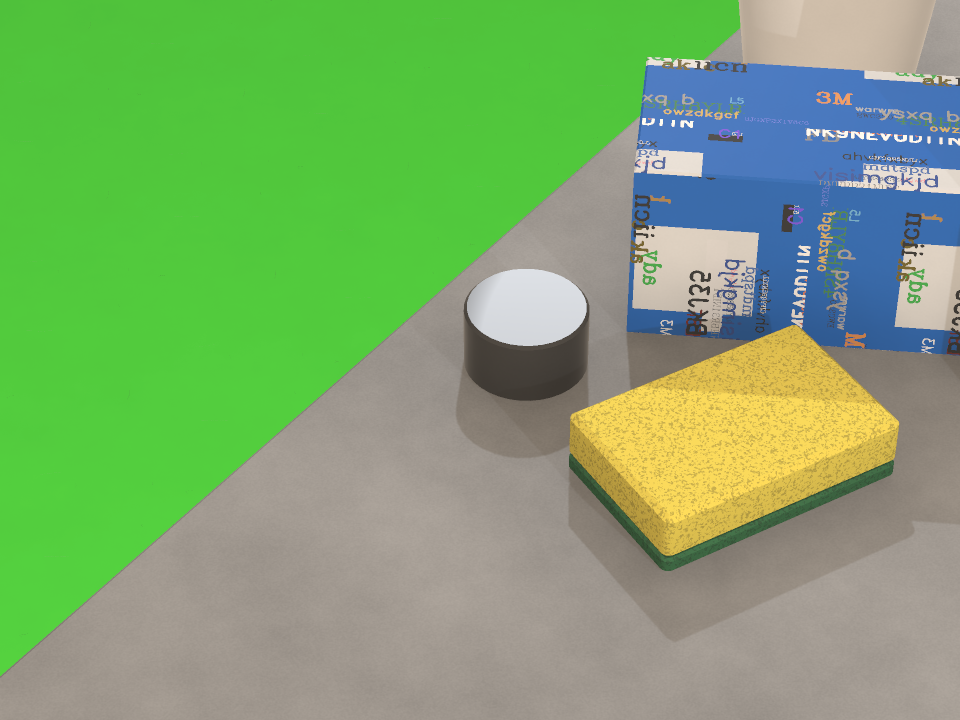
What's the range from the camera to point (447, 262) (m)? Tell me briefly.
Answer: Around 2.489 m.
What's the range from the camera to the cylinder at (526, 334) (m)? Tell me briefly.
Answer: Around 0.947 m.
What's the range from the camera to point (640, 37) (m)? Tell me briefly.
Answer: Around 2.753 m.
